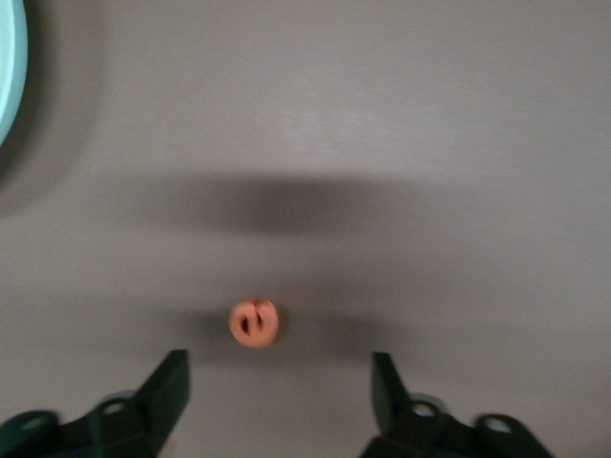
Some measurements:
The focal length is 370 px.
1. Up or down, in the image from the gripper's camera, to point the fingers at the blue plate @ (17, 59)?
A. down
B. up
B. up
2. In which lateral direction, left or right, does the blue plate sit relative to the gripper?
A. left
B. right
A. left
